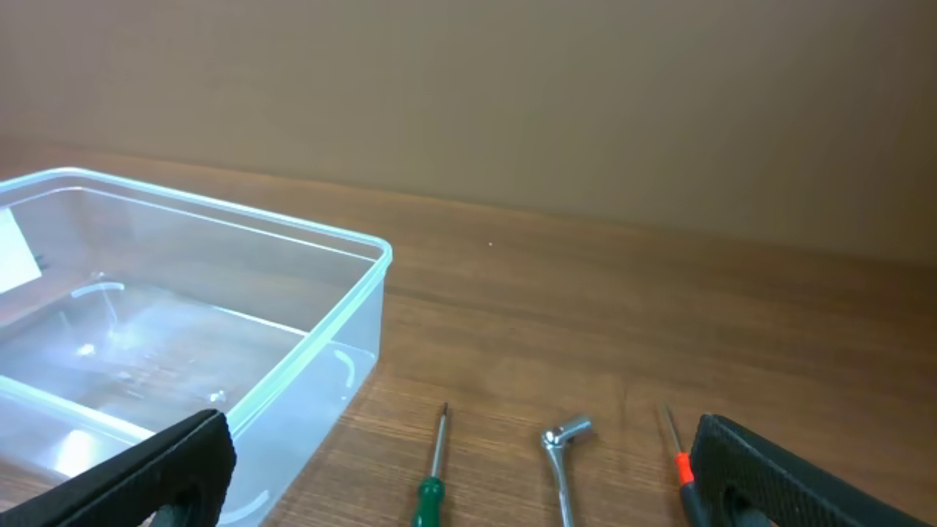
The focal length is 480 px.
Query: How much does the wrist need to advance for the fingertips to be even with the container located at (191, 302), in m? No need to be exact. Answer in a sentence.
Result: The approach-axis offset between the TCP and the container located at (191, 302) is 0.28 metres.
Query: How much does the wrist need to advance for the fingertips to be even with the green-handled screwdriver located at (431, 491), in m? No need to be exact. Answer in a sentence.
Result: The approach-axis offset between the TCP and the green-handled screwdriver located at (431, 491) is 0.12 metres.
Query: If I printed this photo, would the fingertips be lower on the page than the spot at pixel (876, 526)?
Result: No.
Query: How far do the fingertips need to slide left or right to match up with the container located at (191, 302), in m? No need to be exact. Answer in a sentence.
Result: To line the gripper up with the container located at (191, 302), it needs to move 0.23 metres to the left.
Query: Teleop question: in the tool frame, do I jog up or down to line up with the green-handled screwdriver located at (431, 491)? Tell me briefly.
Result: The gripper should go down.
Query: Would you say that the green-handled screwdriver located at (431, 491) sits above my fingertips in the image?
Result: No.
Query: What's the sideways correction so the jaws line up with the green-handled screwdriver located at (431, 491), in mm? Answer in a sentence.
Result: For the fingers to line up with the green-handled screwdriver located at (431, 491), the hand should shift 19 millimetres to the left.
